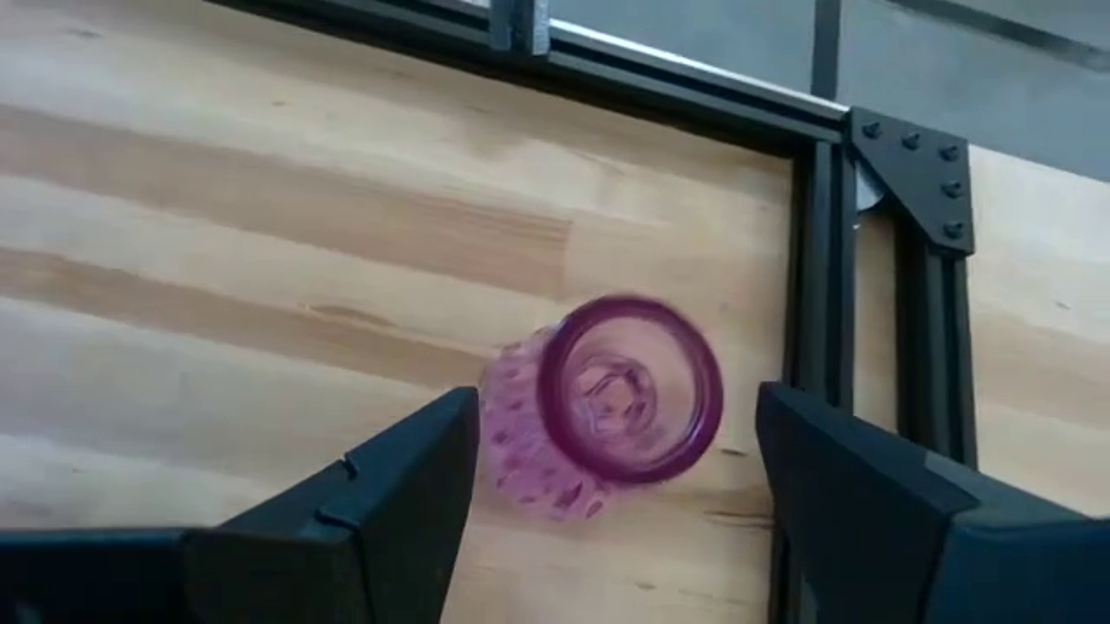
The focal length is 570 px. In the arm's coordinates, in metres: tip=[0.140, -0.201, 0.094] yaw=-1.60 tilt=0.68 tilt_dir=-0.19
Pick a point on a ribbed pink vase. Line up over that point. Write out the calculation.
Ribbed pink vase: at (602, 396)
Spot straight below the gripper: (616, 411)
Offset right in the image ≈ -0.002 m
Offset up in the image ≈ 0.004 m
Image right, in the arm's axes = (cos(yaw), sin(yaw)) = (cos(-1.60), sin(-1.60)) = (-0.029, -1.000)
Image up, in the arm's axes = (-sin(yaw), cos(yaw)) = (1.000, -0.029)
Move = offset right × image right + offset up × image up = -0.002 × (-0.029, -1.000) + 0.004 × (1.000, -0.029) = (0.004, 0.002) m
New position = tip + move = (0.140, -0.201) + (0.004, 0.002) = (0.144, -0.199) m
Distance to move = √(0.004² + 0.002²) = 0.004 m
Already lined up (within 0.02 m)? 0.004 < 0.02, so yes
